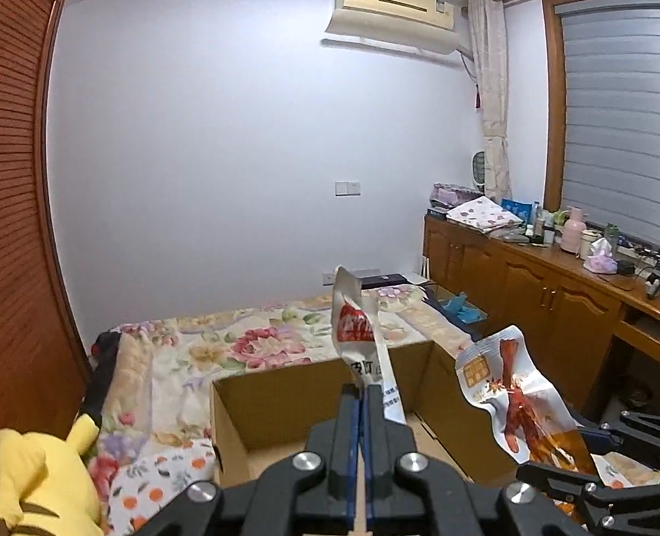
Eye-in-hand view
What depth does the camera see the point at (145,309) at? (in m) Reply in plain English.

The point at (145,309) has a depth from the camera of 1.98 meters.

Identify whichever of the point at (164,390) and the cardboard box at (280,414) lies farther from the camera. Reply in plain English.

Comparing how far the point at (164,390) and the cardboard box at (280,414) are from the camera, the farther is the point at (164,390).

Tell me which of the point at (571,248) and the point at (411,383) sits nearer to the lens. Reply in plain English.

Comparing how far the point at (571,248) and the point at (411,383) are from the camera, the nearer is the point at (411,383).

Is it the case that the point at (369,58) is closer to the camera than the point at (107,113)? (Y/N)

N

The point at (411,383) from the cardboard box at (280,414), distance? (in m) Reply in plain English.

The actual distance between the point at (411,383) and the cardboard box at (280,414) is close to 0.19 meters.

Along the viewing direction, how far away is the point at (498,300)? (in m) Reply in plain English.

The point at (498,300) has a depth from the camera of 1.75 meters.

